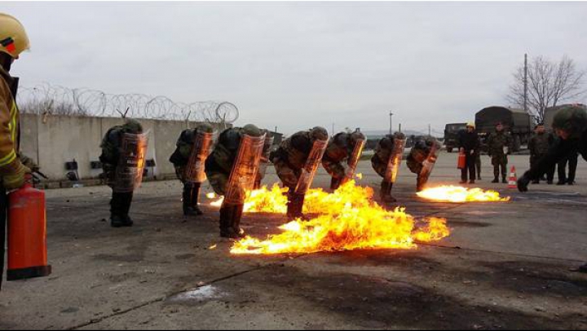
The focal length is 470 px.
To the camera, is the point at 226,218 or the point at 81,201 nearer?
the point at 226,218

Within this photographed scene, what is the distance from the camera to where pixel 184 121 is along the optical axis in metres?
17.4

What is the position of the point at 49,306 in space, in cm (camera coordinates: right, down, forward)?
(-180, 104, 345)

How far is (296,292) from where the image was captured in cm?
373

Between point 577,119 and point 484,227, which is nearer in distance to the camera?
point 577,119

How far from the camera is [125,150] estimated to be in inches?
260

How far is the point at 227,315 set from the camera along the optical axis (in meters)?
3.20

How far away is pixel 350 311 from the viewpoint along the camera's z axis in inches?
130

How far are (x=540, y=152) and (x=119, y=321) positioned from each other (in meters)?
12.5

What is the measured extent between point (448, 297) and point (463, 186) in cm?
945

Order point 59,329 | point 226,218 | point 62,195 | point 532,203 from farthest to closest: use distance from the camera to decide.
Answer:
point 62,195
point 532,203
point 226,218
point 59,329

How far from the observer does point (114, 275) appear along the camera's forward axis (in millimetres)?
4285

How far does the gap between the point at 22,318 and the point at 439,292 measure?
10.1 feet

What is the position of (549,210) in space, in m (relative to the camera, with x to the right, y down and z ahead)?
(4.34, 0.77, 7.90)

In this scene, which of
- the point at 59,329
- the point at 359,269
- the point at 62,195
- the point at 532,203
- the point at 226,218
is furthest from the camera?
the point at 62,195

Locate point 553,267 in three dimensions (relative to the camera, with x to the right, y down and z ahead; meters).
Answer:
(2.51, 0.98, 4.52)

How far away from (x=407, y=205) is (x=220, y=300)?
600 centimetres

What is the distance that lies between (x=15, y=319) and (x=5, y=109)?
4.76 ft

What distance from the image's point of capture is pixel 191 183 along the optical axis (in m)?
7.87

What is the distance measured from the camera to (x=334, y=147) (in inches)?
307

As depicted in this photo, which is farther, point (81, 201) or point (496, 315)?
point (81, 201)

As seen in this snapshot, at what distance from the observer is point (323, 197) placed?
850 cm

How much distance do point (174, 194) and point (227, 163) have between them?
600cm
